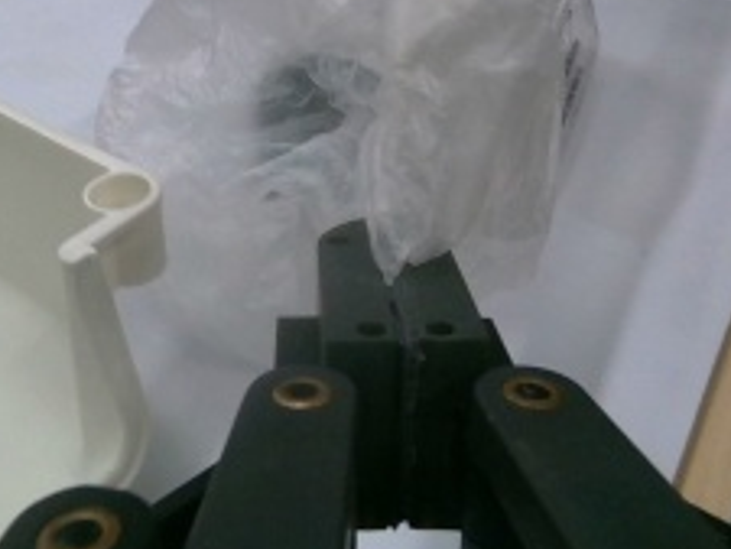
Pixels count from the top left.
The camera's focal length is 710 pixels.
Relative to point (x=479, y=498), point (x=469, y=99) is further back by 0.037 m.
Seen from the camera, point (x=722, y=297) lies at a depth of 0.284 m.
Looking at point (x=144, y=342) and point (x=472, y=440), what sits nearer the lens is point (x=472, y=440).
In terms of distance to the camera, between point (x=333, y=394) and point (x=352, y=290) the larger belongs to point (x=352, y=290).
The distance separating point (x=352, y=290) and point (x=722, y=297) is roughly 0.235 m.
